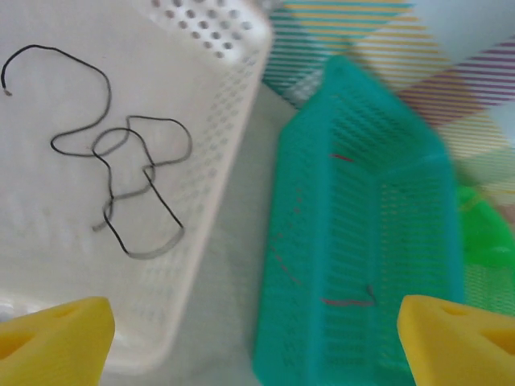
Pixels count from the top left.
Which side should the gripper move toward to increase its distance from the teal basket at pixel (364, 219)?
Left
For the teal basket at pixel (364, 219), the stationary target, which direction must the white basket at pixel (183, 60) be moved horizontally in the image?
Right
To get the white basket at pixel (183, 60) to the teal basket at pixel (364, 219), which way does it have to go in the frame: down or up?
Down
